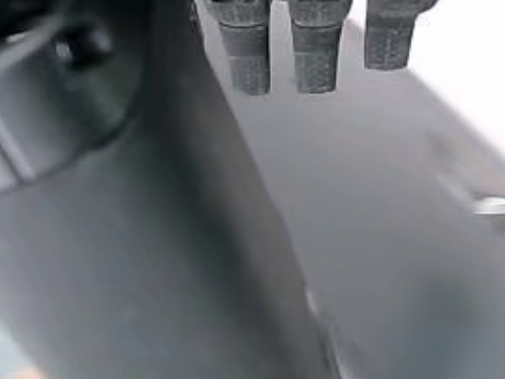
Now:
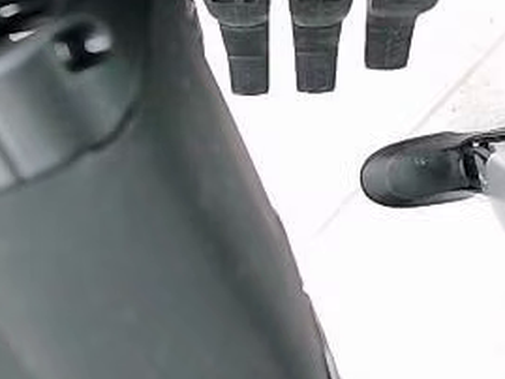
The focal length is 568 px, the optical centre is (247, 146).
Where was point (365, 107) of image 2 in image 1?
out of view
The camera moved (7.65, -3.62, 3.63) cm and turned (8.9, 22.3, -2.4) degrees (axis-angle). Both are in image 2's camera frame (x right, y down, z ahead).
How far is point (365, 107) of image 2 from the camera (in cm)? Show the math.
In image 1: out of view, so can't triangulate
Estimated depth ≈ 58.6 cm
